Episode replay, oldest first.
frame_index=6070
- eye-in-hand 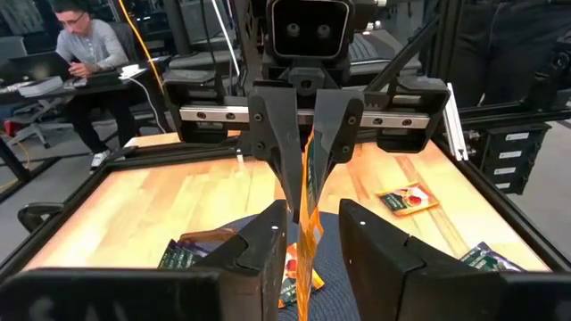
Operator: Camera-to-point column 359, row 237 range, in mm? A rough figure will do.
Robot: 84
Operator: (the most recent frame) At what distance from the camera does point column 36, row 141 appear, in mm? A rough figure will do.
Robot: 2984
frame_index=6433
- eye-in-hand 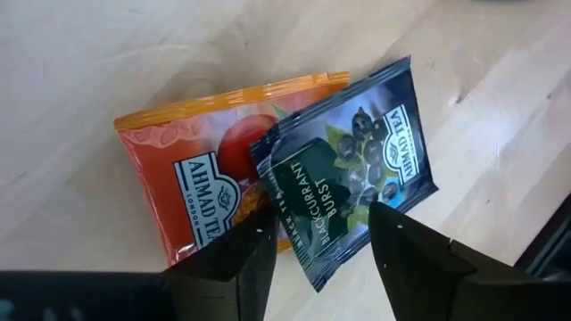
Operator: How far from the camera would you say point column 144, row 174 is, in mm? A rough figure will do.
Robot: 79
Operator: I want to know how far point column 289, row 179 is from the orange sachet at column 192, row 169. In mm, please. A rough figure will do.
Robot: 30
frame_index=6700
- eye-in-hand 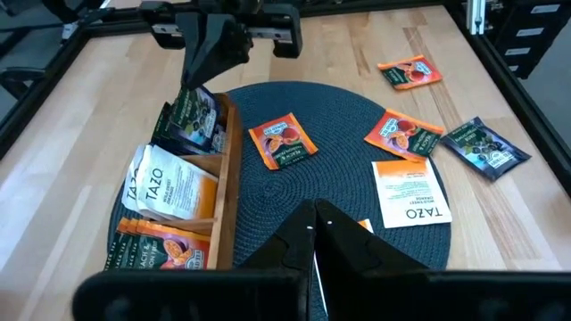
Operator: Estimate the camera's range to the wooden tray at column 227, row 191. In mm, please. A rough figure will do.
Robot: 299
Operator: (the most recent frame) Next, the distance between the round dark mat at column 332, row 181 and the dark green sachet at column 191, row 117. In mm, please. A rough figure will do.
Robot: 178
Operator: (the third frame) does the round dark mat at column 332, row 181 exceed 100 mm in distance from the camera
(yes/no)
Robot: yes
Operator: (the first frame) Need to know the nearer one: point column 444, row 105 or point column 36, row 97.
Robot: point column 444, row 105
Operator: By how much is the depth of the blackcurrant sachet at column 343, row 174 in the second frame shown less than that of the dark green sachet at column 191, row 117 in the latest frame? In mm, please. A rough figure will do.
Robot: 230
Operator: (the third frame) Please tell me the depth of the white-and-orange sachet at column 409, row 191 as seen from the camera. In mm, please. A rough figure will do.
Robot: 314
